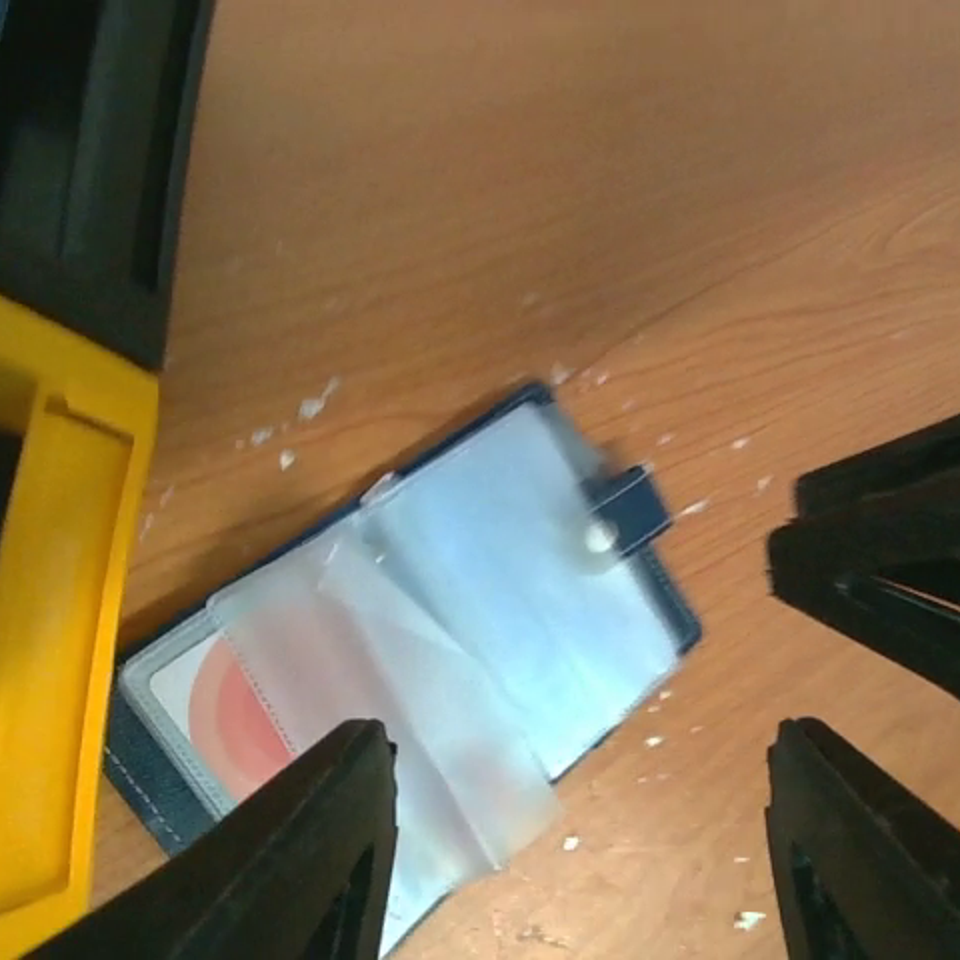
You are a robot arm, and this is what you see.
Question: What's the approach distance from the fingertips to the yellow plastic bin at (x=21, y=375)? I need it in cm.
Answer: ~6.7 centimetres

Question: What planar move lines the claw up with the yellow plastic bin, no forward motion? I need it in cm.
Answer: left by 10.5 centimetres / up by 2.9 centimetres

